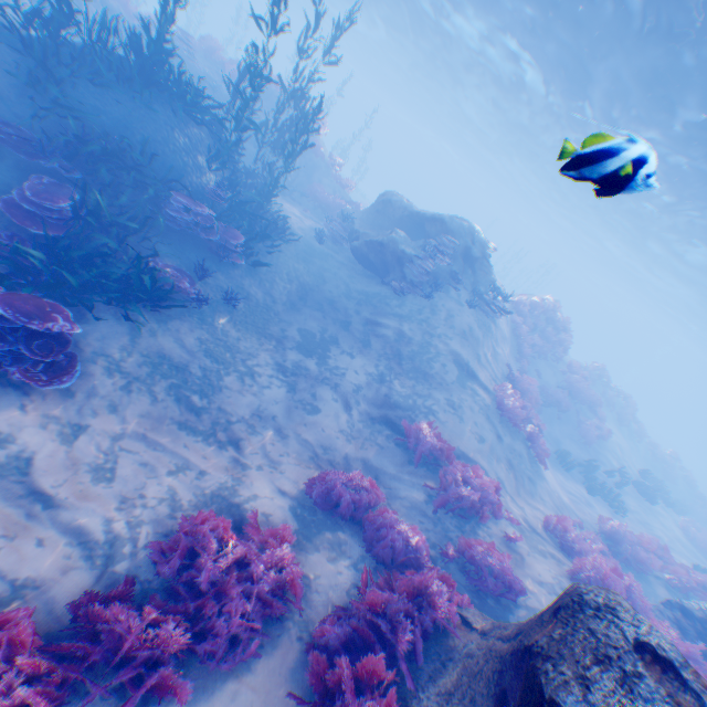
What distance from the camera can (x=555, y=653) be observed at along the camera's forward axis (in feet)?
11.0

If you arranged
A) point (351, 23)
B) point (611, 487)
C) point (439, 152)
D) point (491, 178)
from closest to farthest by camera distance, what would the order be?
point (351, 23) → point (611, 487) → point (491, 178) → point (439, 152)

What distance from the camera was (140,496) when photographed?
5738 mm

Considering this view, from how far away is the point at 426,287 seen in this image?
13.9m

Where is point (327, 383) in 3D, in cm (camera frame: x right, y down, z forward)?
(-73, 85, 991)

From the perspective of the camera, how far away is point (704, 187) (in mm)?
17391

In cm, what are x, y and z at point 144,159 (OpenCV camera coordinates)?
(-503, -466, 849)

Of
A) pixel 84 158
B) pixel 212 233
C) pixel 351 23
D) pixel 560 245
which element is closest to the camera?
pixel 84 158

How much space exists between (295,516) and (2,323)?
5.53 meters

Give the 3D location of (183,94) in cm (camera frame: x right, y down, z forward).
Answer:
(-488, -746, 1018)

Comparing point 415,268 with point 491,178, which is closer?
point 415,268

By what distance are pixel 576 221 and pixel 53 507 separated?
49899 millimetres

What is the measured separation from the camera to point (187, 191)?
33.5 ft

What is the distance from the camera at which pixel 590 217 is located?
35.3 meters

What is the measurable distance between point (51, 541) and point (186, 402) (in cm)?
321

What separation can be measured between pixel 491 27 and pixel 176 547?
26.0m

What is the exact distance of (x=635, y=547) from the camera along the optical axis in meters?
11.7

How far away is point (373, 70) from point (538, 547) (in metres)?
58.3

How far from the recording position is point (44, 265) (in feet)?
21.7

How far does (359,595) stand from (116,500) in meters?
4.00

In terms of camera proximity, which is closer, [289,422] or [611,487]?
[289,422]

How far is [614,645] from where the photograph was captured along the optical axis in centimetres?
321

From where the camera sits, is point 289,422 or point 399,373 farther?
point 399,373
